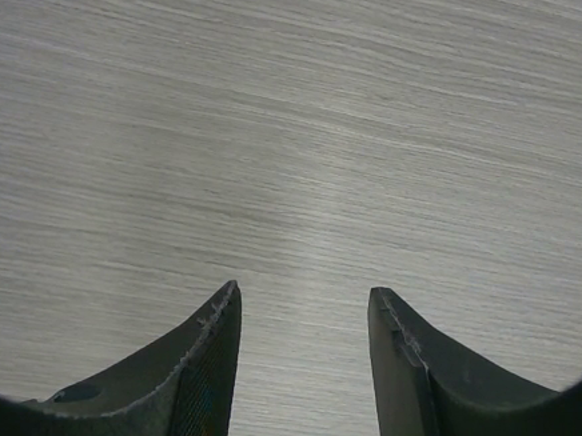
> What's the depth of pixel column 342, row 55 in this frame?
31.0 centimetres
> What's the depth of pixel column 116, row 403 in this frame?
7.0 centimetres
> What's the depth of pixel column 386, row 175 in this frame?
31.5 centimetres
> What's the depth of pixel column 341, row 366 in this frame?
31.9 centimetres
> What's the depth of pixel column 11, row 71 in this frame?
29.8 centimetres
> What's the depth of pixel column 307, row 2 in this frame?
30.7 centimetres
